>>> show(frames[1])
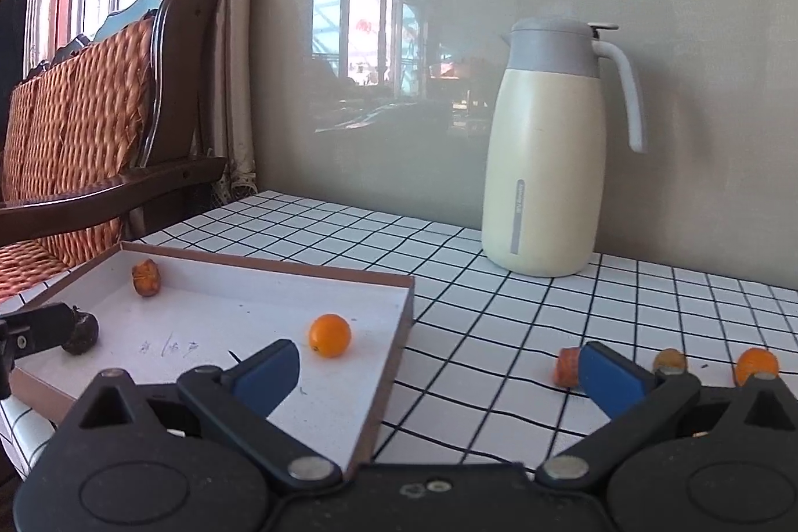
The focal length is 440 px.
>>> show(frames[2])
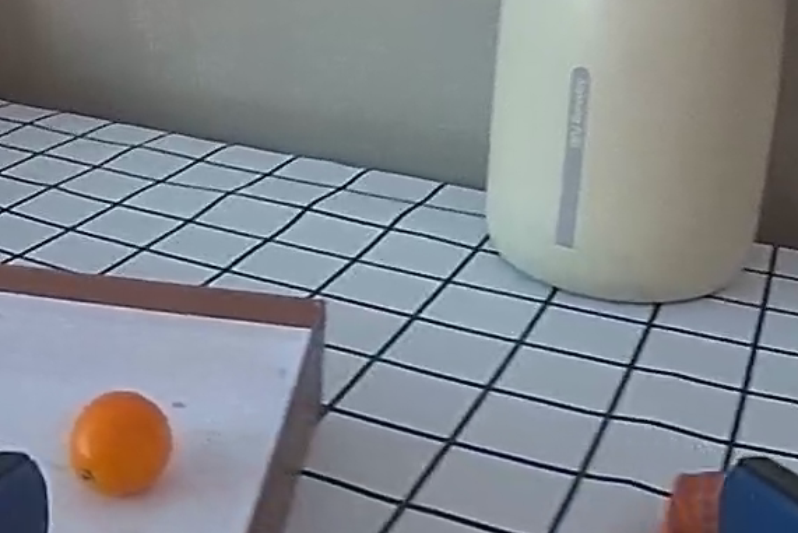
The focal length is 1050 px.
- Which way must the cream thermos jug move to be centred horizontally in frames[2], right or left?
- left
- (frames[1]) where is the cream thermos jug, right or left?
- right
